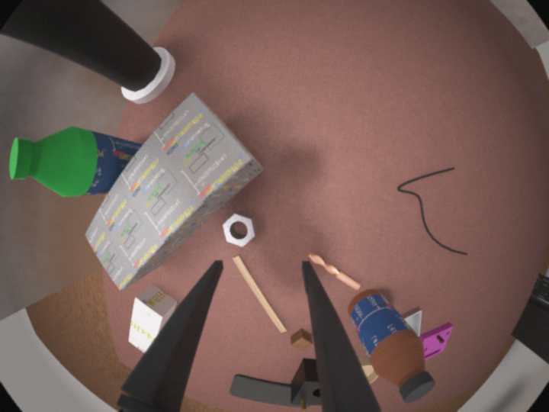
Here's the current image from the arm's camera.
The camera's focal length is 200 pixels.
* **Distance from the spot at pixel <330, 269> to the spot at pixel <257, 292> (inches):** 3.6
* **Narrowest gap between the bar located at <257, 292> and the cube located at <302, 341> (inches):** 0.6
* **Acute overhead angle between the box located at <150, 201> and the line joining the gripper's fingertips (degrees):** 40
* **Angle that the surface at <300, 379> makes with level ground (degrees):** 90
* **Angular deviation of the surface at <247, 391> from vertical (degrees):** 90
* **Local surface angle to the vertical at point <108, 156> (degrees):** 0
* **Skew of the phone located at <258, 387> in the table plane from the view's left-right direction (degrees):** 16
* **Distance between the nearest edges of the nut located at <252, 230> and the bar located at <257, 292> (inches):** 0.6
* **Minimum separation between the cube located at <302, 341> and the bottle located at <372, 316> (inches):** 2.3
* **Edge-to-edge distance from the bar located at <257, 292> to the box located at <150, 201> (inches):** 2.1
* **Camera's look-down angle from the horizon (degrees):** 84
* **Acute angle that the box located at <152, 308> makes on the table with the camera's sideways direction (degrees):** 62
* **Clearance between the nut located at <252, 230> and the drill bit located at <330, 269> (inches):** 2.5
